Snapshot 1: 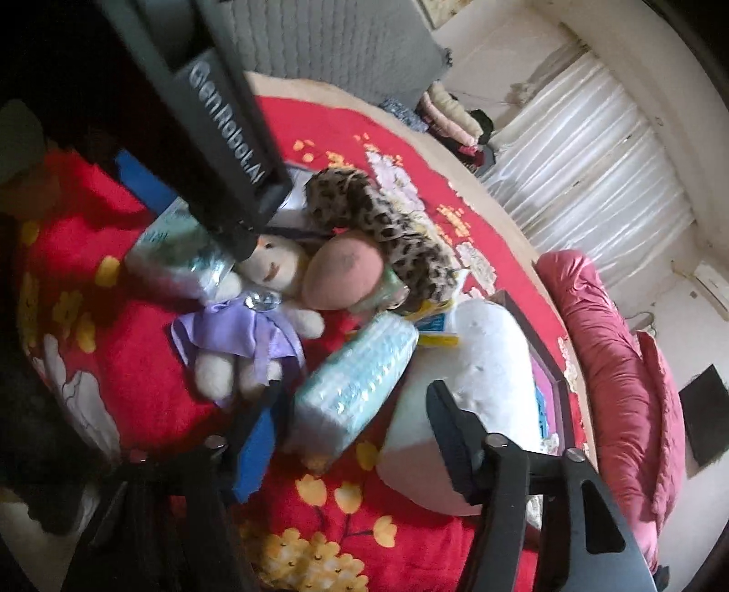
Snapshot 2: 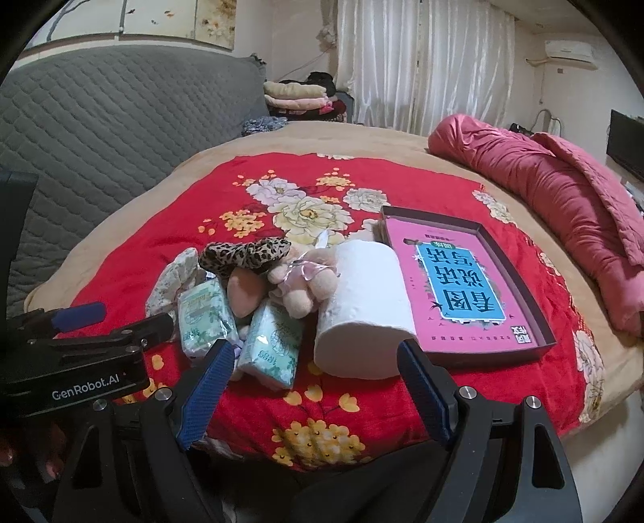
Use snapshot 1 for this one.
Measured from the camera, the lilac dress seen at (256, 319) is 119 millimeters away.
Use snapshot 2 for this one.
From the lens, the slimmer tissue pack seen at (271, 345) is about 201 millimeters away.
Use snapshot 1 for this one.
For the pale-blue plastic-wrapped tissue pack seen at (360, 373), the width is 30 millimeters.
